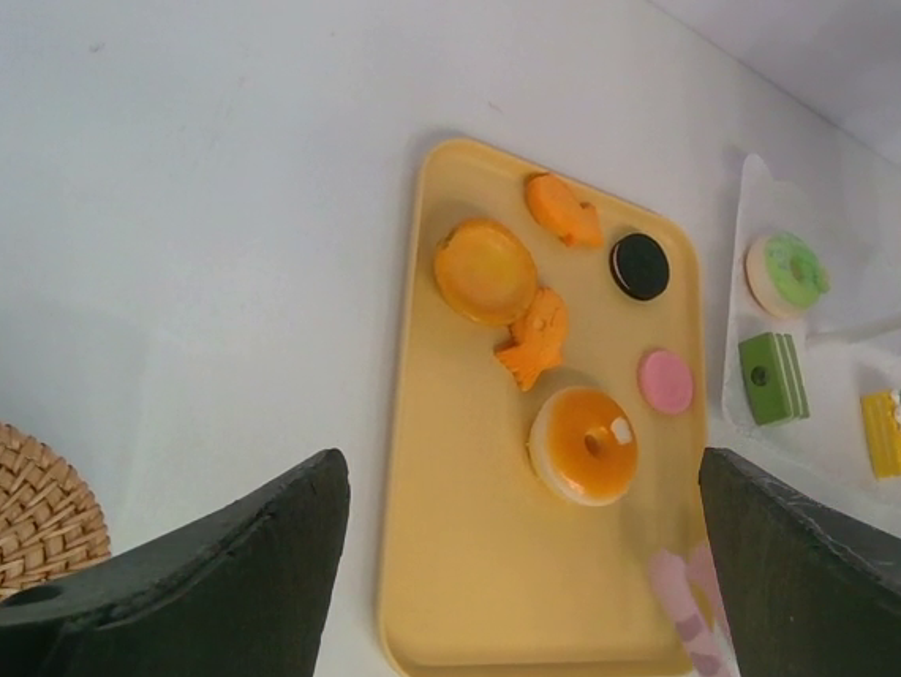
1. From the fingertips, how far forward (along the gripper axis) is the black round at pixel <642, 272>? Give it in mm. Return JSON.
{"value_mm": 275}
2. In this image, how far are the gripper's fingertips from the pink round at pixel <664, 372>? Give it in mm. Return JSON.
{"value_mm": 329}
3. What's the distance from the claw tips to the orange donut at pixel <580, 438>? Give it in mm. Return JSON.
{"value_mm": 236}
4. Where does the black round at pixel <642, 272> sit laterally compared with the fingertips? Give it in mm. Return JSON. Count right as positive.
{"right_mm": 79}
